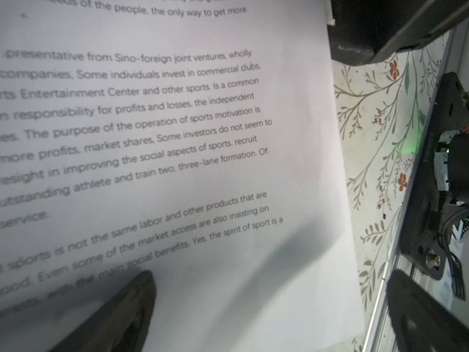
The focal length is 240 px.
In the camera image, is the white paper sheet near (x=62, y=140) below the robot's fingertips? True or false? false
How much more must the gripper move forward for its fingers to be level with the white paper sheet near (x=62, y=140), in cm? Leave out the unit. 1.8
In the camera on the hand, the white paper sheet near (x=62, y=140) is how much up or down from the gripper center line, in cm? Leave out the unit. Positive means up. 5.1
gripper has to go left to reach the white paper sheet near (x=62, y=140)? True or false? true
